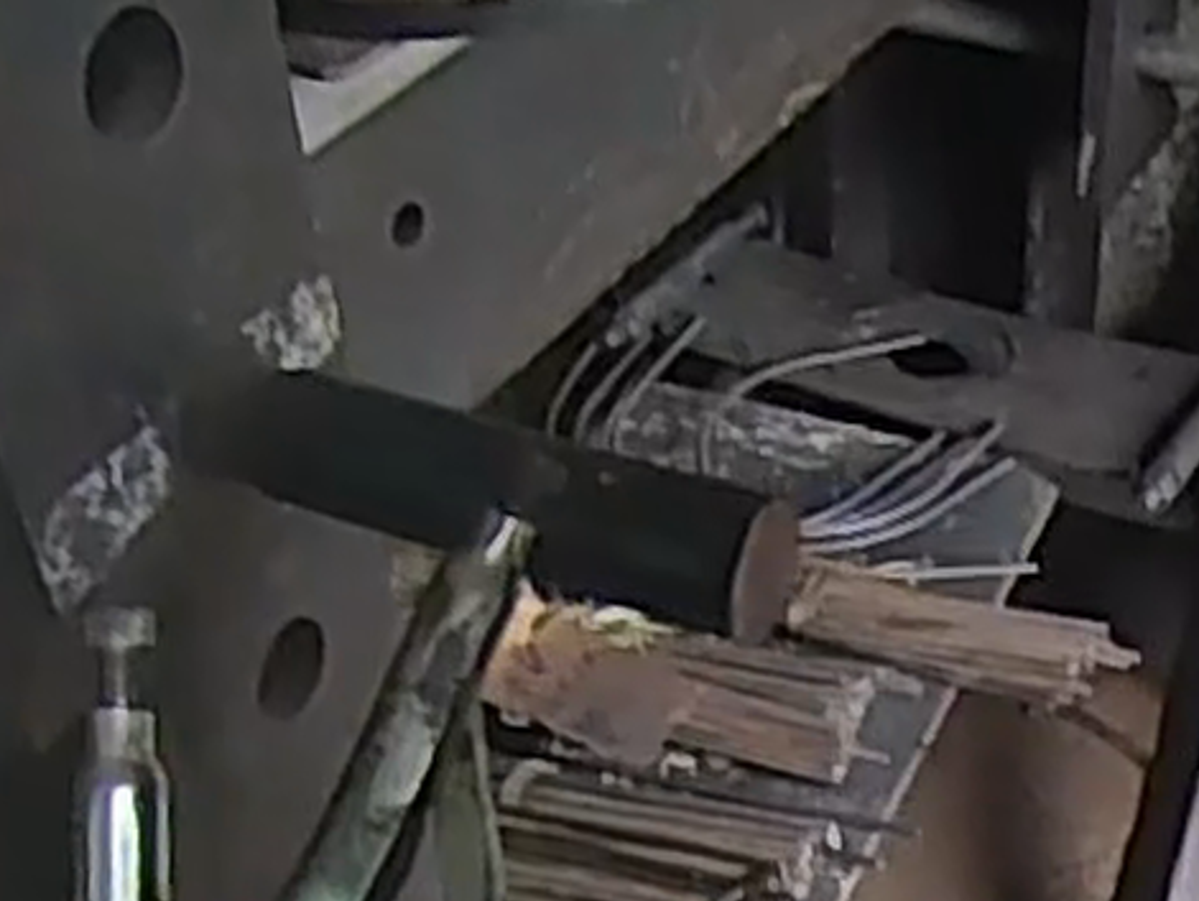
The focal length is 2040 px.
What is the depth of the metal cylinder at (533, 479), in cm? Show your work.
Edge pixels: (179, 413), (797, 578)
Actual size ≈ 15.4 cm
Apparent size = sqrt((797 - 179)^2 + (578 - 413)^2) = 640 px
Depth = focal length * actual size / apparent size = 2040 * 15.4 / 640 = 49.1 cm
